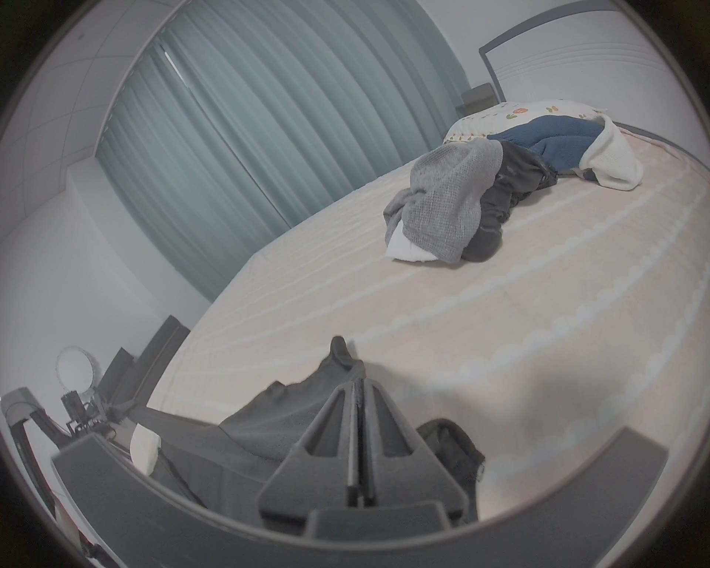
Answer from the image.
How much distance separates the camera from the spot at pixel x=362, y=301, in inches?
10.6 inches
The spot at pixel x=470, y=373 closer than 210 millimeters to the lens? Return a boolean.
true
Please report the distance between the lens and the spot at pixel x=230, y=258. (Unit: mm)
1795 millimeters
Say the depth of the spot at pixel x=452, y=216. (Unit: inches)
7.4 inches
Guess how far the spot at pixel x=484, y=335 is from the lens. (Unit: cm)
14.5 centimeters
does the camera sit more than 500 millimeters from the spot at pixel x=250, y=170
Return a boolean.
true
